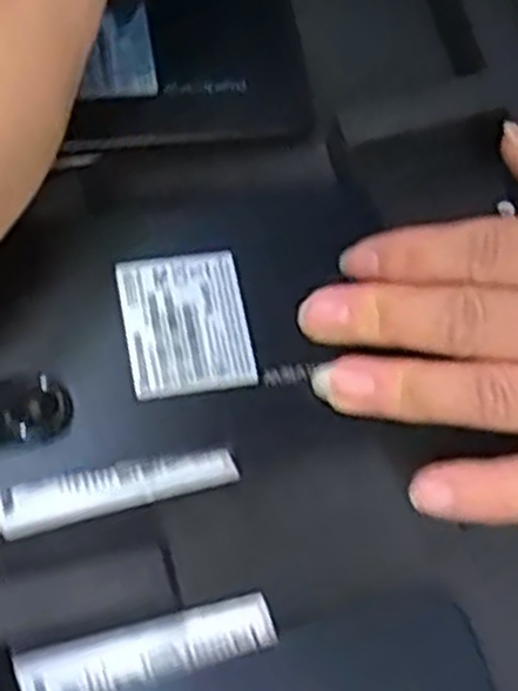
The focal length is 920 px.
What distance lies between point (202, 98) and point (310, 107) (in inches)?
1.39

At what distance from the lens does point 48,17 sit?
21.3 centimetres

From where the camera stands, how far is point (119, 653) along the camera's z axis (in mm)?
250

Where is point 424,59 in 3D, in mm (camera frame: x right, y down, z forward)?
(53, -94, 311)

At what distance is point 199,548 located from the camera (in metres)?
0.26

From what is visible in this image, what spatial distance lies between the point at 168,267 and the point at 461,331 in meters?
0.08

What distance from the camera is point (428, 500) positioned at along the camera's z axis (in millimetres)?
242

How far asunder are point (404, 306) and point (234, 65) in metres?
0.11

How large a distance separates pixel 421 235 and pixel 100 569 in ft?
0.41

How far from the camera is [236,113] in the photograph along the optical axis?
11.76 inches

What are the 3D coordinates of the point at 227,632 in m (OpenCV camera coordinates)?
(-0.009, 0.079, 0.255)

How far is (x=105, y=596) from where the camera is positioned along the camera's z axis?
241 millimetres

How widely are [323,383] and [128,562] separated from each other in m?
0.07

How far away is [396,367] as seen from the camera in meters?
0.26

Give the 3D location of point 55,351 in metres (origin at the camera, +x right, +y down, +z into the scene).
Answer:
(-0.059, 0.002, 0.260)

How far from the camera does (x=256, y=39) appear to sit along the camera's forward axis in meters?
0.31

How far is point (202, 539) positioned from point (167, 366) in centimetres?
5.1

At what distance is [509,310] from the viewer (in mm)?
243
